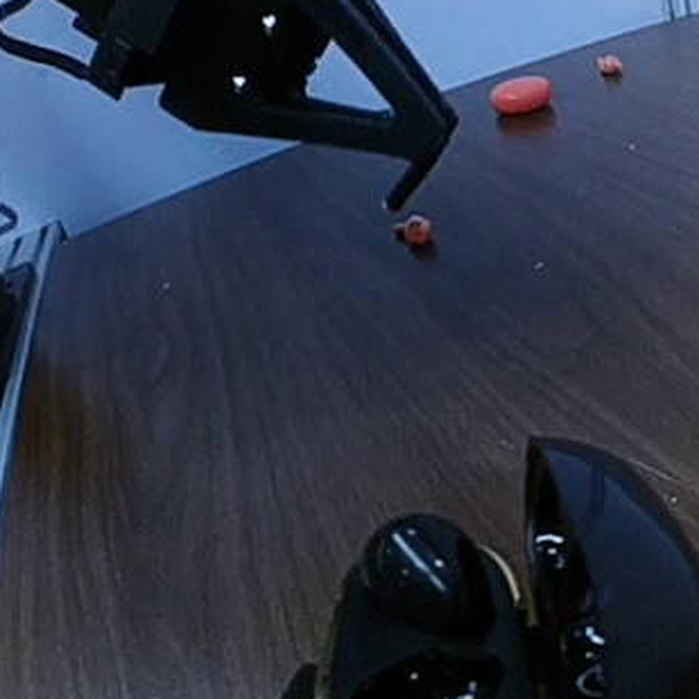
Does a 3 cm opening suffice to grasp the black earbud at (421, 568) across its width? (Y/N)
Y.
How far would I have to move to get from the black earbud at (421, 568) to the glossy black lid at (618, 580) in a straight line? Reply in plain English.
roughly 2.2 cm
